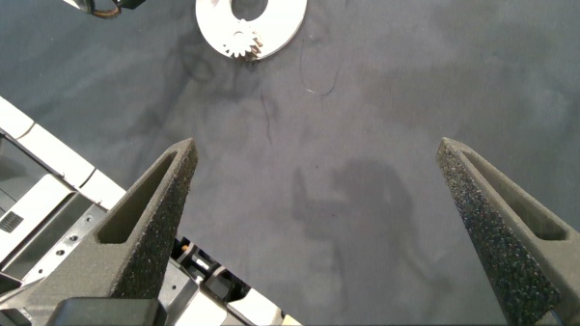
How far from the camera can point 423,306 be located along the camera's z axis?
336 mm

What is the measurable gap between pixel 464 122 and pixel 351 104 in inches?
4.64

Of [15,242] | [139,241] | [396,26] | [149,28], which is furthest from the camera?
[15,242]

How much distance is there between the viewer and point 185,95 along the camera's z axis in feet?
1.300

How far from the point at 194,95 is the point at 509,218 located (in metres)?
0.372

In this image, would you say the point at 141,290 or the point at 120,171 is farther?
the point at 120,171

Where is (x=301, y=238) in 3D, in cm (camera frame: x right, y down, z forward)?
(1.3, 8.8, 36.6)

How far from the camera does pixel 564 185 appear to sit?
0.306 metres

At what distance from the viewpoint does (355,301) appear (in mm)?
352

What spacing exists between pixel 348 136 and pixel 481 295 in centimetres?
21.5

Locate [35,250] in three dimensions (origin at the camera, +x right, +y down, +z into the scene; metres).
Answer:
(-0.369, 0.126, 0.447)

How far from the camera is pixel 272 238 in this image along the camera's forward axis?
1.225ft

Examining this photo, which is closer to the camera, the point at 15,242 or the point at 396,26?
the point at 396,26

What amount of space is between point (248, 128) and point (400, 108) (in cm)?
17.5

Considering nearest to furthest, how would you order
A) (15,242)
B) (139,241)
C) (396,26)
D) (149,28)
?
(139,241) < (396,26) < (149,28) < (15,242)

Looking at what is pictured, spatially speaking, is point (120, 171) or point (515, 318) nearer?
point (515, 318)

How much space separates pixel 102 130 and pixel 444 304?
1.547ft

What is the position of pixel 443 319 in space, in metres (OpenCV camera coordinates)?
(0.163, 0.167, 0.332)

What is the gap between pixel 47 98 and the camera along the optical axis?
0.443m

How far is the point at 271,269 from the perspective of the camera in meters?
0.374

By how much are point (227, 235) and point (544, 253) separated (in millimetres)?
349

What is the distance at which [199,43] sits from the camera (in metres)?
0.391

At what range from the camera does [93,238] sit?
79 mm
